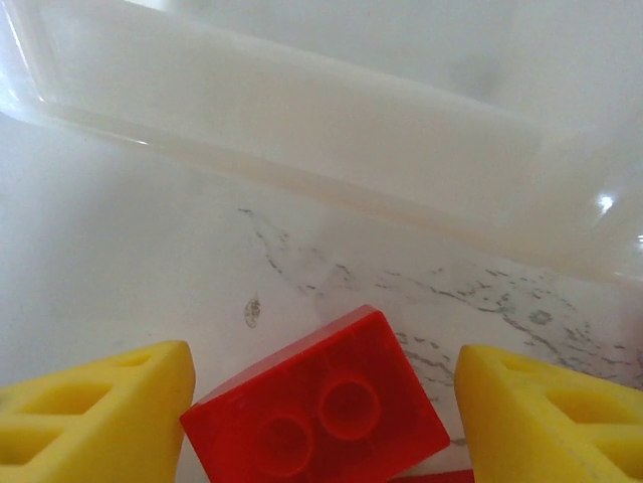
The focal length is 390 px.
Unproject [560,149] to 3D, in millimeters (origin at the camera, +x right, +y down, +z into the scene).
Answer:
(67, -25, 109)

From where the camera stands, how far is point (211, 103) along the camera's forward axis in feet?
0.357

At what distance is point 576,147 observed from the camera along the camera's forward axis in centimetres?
10.9

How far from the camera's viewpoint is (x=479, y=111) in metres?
0.109

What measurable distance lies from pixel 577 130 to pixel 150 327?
13.0cm

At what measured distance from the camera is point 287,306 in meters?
0.106

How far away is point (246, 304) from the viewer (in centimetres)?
10.6

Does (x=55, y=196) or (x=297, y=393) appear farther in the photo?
(x=55, y=196)

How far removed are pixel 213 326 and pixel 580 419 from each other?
84 millimetres

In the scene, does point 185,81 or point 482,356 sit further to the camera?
point 185,81

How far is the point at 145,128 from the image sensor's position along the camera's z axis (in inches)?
4.29

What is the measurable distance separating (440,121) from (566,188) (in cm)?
4.0

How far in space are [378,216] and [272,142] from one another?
1.40 inches

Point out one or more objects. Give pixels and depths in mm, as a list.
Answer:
- containers (301, 121): 109 mm
- red brick (316, 418): 84 mm

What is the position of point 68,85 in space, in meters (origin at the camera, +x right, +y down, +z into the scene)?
(-0.071, -0.043, 0.109)

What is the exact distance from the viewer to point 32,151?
108mm

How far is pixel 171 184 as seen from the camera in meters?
0.108
